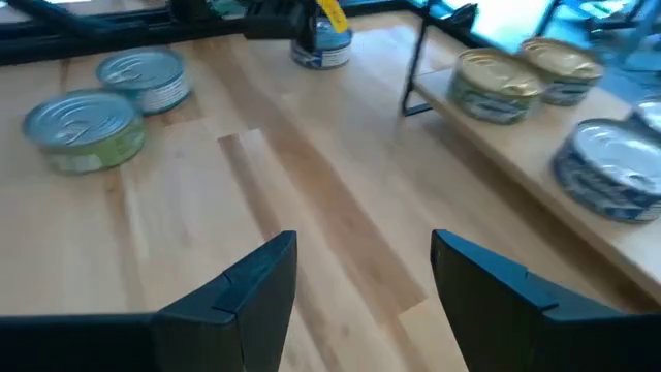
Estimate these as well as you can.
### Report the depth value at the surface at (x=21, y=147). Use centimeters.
30.6 centimeters

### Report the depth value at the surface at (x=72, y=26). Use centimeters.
39.7 centimeters

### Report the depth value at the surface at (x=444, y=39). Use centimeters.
54.3 centimeters

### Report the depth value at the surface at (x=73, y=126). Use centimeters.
28.4 centimeters

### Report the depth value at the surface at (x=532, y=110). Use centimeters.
32.0 centimeters

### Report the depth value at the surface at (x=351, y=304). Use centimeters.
23.3 centimeters

